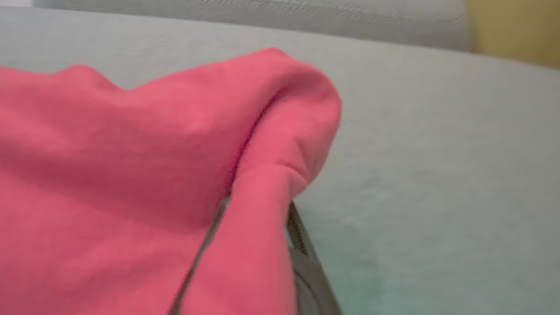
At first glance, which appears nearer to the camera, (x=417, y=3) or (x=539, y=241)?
(x=539, y=241)

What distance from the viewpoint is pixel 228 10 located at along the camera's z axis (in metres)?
0.40

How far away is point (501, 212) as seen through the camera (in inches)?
6.71

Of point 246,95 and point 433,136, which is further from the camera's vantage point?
point 433,136

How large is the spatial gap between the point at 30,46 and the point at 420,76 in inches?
10.08

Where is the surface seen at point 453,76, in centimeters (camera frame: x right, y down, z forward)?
(12.2, -5.8, 26.6)

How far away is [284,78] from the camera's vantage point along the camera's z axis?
0.337 feet

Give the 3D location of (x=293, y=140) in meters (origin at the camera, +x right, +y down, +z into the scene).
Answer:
(0.003, -0.004, 0.096)

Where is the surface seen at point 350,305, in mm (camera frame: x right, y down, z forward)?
(25, 52, 126)

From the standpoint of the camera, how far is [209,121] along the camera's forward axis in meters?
0.10

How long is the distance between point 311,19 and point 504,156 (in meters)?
0.27

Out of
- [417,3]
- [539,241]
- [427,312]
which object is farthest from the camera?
[417,3]

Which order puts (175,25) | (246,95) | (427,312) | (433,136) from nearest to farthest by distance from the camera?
(246,95)
(427,312)
(433,136)
(175,25)

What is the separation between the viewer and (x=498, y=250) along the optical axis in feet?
0.51

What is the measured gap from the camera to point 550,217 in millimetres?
173

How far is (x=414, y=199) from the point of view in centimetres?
16.7

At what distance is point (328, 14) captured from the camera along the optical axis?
41.1 centimetres

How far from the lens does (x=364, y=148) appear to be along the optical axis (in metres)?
0.18

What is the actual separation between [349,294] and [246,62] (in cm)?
8.8

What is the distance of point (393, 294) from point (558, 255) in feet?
0.27

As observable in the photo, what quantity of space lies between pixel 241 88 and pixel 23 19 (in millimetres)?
242

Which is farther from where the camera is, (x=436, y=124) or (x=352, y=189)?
(x=436, y=124)

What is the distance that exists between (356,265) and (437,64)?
197 mm
